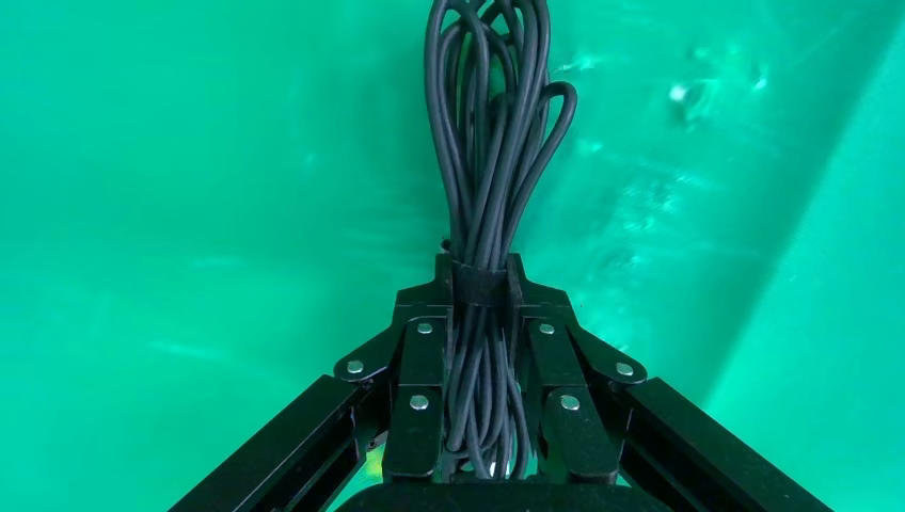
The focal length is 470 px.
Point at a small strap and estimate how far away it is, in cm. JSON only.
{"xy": [479, 283], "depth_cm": 15.1}
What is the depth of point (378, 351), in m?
0.114
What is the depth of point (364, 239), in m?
0.177
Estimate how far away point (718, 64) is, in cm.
15.8
